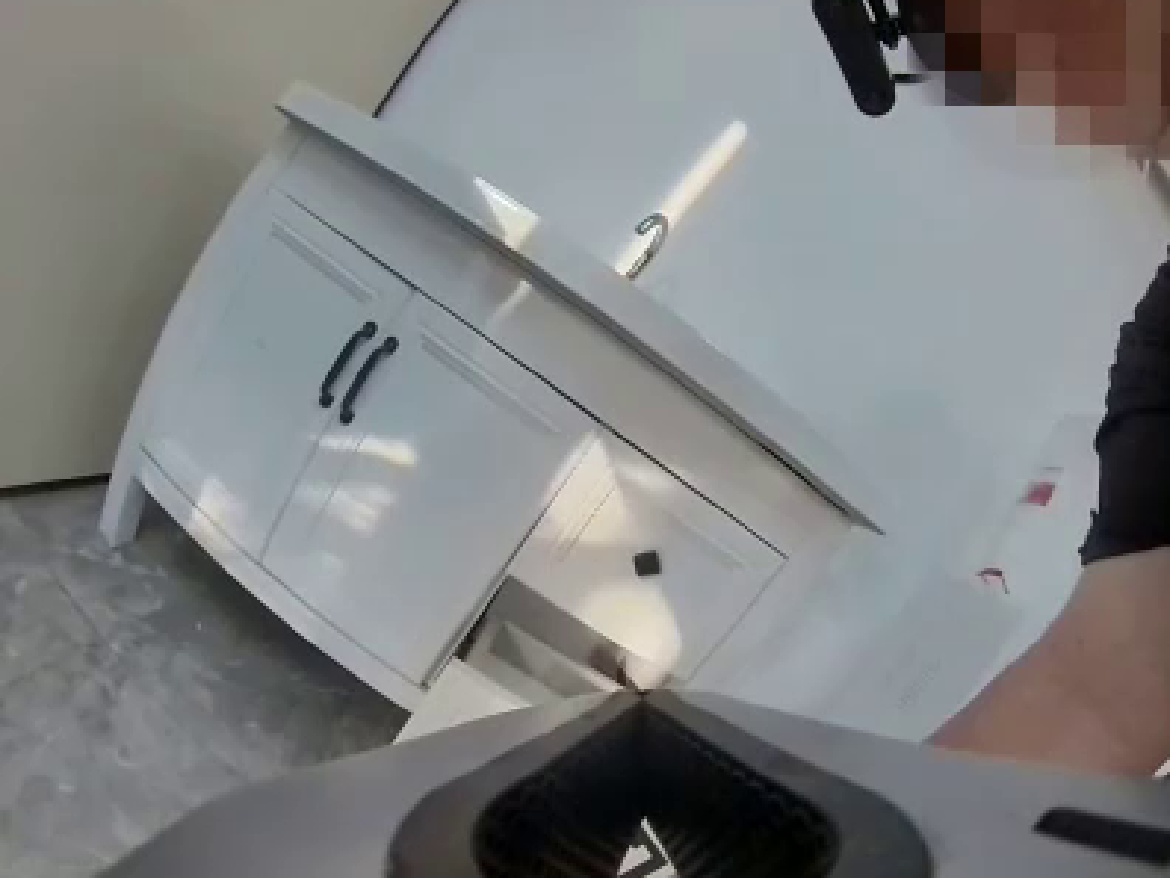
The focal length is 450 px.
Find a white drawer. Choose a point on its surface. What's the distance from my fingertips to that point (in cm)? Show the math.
Where the fingertips would meet: pixel (668, 679), depth ≈ 11.0 cm
White drawer: pixel (621, 506), depth ≈ 55.9 cm
Ahead = object depth - fingertip depth = 55.9 - 11.0 = 44.9 cm
Right of the fingertips ≈ -2.7 cm
Down from the fingertips ≈ -1.1 cm
Total distance = √(ahead² + right² + down²) = √(44.9² + (-2.7)² + (-1.1)²) = 45.0 cm
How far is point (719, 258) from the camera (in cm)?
97.4
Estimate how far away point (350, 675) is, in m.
0.703
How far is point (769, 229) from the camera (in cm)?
97.1
